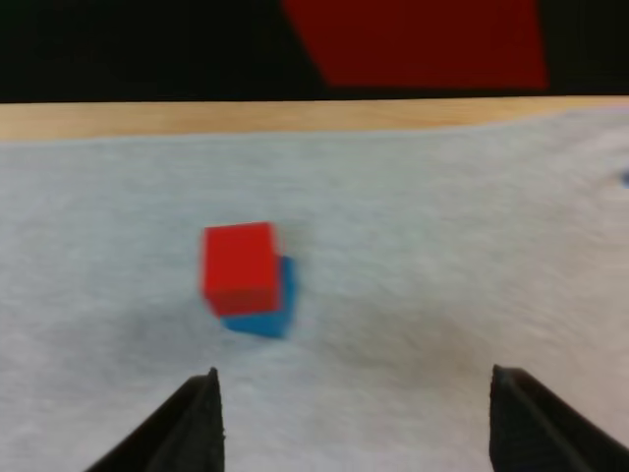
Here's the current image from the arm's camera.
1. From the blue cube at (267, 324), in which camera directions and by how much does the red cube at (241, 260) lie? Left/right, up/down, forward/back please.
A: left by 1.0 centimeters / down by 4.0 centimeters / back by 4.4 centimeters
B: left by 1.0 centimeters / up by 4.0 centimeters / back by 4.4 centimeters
B
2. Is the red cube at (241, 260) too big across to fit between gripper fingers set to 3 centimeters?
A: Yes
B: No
A
